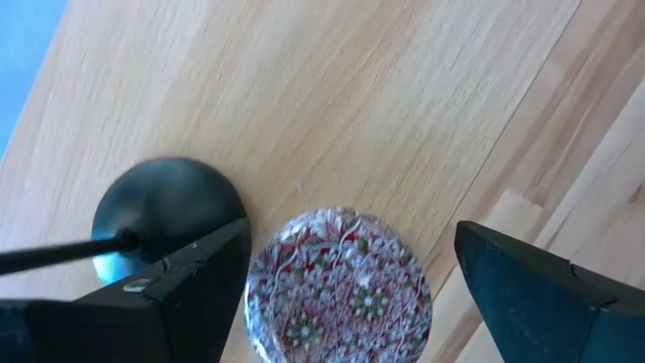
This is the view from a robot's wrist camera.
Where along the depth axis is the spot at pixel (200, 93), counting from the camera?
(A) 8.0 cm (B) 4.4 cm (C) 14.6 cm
(C)

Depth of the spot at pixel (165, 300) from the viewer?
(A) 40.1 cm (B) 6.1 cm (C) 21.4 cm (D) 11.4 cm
(B)

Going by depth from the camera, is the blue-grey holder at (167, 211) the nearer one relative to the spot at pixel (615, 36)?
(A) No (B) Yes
(B)

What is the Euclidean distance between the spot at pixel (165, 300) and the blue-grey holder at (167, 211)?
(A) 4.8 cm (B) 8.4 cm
(B)

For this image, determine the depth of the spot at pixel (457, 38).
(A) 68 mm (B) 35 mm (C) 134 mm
(C)

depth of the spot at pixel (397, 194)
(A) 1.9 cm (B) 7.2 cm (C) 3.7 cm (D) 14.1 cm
(D)

